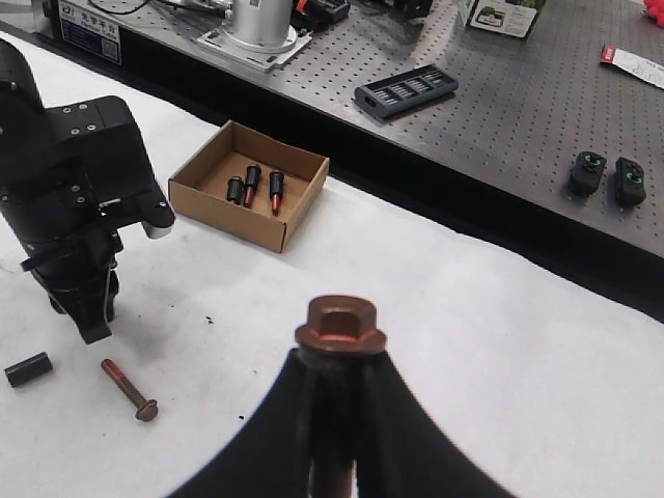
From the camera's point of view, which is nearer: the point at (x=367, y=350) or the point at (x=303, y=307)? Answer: point at (x=367, y=350)
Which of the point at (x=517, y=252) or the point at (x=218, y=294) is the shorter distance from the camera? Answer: point at (x=218, y=294)
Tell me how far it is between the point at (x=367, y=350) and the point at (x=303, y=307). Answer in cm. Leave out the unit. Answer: 46.6
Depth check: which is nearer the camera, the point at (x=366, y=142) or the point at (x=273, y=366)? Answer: point at (x=273, y=366)
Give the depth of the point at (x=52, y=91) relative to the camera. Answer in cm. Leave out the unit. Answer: 71.3
